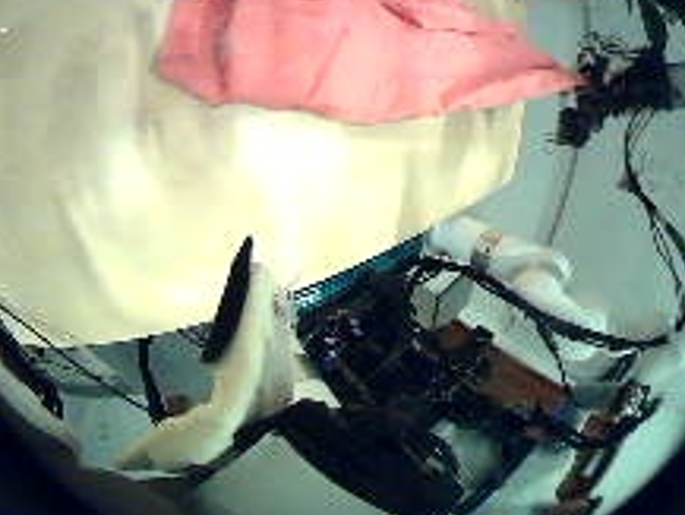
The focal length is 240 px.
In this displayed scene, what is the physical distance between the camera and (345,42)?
170mm

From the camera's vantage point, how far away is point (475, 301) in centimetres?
159.3

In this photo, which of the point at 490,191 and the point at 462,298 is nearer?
the point at 490,191

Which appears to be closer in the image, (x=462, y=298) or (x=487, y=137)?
(x=487, y=137)

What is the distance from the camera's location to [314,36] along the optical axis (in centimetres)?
15.2

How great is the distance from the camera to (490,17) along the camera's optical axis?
0.253 m

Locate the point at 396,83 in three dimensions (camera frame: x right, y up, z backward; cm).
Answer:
(6.5, 19.9, -22.5)

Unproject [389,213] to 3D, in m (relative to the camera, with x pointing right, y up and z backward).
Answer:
(0.075, 0.067, -0.376)

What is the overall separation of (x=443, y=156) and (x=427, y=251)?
0.270m

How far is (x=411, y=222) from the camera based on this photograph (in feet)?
1.392

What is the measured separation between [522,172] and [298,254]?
1.193 metres

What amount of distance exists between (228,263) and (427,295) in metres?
1.190

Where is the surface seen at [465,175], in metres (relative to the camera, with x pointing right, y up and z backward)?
(0.267, 0.159, -0.456)

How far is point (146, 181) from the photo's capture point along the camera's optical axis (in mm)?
177

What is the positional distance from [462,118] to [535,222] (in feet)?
3.331

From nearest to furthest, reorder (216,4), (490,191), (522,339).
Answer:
(216,4)
(490,191)
(522,339)

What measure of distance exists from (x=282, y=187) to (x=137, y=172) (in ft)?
0.490

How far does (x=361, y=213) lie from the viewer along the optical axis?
1.121ft

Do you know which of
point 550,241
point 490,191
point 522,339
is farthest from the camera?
point 522,339

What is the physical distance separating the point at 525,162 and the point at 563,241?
452 millimetres

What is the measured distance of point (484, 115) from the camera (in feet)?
1.287

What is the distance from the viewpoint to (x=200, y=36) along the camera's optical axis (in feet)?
0.379

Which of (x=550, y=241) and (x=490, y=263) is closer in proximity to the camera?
(x=490, y=263)
